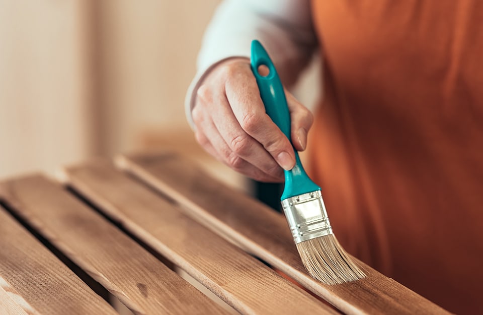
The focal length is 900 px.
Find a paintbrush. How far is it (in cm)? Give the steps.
Pixel: (303, 191)
Edges: (253, 42), (333, 282)
Apparent size = sqrt((333 - 253)^2 + (282 - 42)^2) = 253 px
True size: about 20.1 cm
Distance = focal length * true size / apparent size = 900 * 20.1 / 253 = 71.5 cm
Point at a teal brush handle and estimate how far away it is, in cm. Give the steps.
Pixel: (279, 119)
Edges: (255, 40), (302, 193)
Apparent size = sqrt((302 - 255)^2 + (193 - 40)^2) = 160 px
True size: about 13.1 cm
Distance = focal length * true size / apparent size = 900 * 13.1 / 160 = 73.7 cm
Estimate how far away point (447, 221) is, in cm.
89.2
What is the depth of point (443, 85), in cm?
85.1
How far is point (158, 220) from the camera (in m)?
0.801
